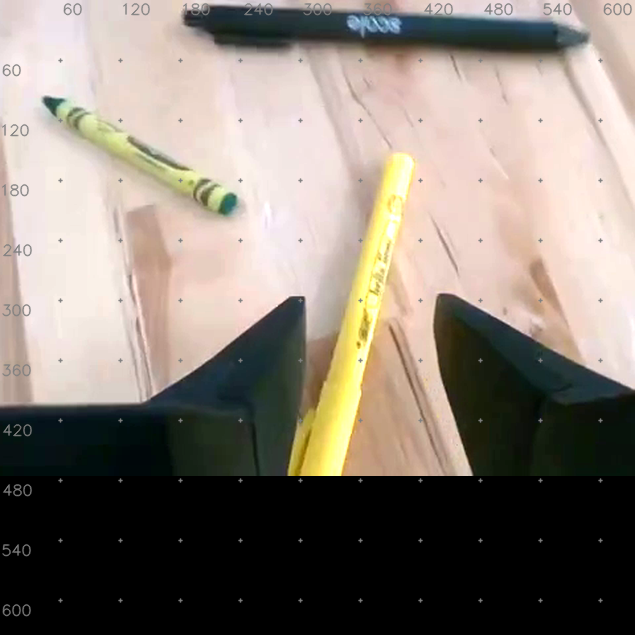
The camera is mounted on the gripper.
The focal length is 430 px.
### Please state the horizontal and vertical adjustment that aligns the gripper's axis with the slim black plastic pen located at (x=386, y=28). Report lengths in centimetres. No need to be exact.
1 centimetre right, 7 centimetres up.

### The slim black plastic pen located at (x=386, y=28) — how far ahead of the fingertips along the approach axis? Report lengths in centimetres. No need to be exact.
7 centimetres.

